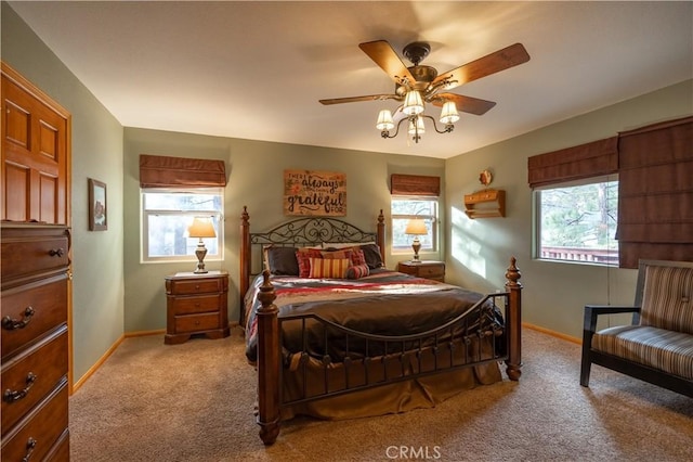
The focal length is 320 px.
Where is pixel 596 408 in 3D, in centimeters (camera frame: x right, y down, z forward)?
(165, 117, 210)

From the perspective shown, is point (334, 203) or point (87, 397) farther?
point (334, 203)

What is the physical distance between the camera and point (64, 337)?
1.19 metres

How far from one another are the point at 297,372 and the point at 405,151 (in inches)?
147

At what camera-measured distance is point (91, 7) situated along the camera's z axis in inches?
67.4

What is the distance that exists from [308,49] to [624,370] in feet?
10.0

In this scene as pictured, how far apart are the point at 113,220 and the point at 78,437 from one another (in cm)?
217

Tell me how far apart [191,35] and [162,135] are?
2.18 meters

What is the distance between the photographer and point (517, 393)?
2.29 m

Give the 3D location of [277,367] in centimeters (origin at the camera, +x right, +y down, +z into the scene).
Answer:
(-39, 78, 182)

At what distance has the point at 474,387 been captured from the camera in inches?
93.4

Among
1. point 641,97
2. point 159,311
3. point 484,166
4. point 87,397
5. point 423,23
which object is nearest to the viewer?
point 423,23

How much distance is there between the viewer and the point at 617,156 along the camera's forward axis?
3.02 m

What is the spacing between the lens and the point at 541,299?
3.76 metres

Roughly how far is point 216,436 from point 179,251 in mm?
2613

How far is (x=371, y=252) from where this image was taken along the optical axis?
409cm

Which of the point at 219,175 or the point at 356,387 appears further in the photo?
the point at 219,175

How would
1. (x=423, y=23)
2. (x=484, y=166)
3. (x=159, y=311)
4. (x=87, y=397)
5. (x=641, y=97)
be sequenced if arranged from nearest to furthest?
1. (x=423, y=23)
2. (x=87, y=397)
3. (x=641, y=97)
4. (x=159, y=311)
5. (x=484, y=166)

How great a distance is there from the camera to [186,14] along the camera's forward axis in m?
1.78

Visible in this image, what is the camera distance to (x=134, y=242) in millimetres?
3688

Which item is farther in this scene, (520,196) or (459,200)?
(459,200)

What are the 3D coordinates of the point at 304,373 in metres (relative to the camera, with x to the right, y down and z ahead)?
(-0.25, 0.85, 1.90)

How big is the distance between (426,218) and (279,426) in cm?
397
